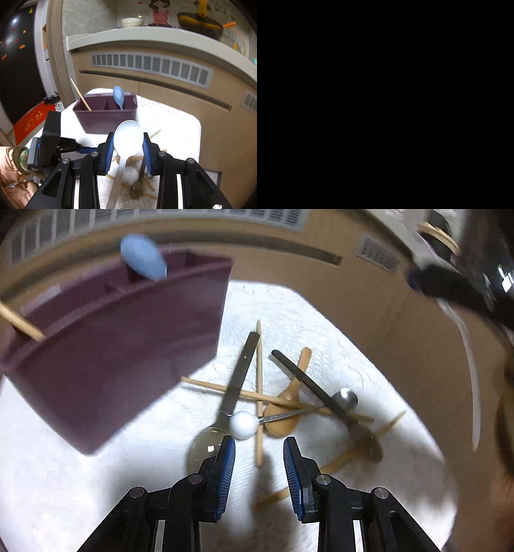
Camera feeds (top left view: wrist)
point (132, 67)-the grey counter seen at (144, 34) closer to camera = grey counter seen at (144, 34)
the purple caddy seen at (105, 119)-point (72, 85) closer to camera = purple caddy seen at (105, 119)
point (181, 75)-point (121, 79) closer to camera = point (181, 75)
